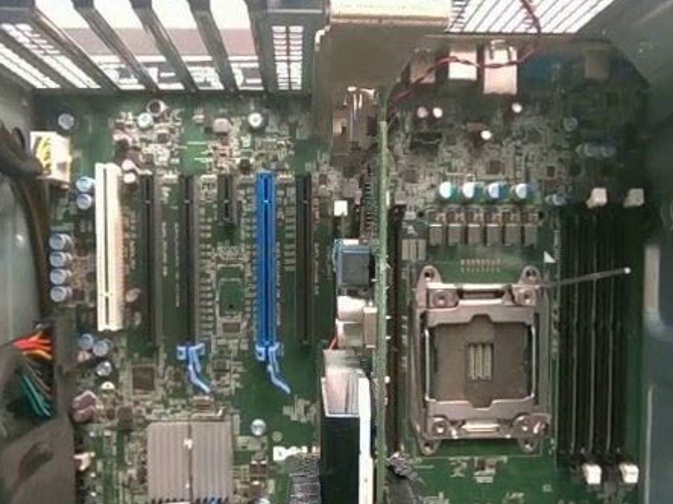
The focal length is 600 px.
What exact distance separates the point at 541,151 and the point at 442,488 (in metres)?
0.19

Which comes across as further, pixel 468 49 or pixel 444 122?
pixel 444 122

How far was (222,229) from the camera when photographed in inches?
12.62

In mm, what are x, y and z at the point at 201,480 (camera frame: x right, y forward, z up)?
(-72, 311, -122)

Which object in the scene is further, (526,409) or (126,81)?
(526,409)

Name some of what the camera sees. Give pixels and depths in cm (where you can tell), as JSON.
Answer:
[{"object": "motherboard", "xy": [214, 374], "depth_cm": 31.8}, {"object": "CPU socket", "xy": [473, 359], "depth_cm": 32.5}, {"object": "gpu", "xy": [344, 451]}]

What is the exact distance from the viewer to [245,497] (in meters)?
0.32

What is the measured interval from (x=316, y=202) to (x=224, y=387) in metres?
0.11

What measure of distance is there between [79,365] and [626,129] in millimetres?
322

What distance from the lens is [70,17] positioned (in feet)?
0.73

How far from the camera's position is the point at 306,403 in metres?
0.32

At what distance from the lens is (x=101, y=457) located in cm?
31.2

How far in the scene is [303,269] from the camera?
0.32 meters

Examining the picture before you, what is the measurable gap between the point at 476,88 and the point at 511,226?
75 millimetres

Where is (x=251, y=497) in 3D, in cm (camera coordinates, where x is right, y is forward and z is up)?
(-4.6, 31.7, -13.4)

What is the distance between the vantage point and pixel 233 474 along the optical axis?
31.6 cm

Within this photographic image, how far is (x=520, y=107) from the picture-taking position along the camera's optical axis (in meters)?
0.33

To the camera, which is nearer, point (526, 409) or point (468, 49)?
point (468, 49)
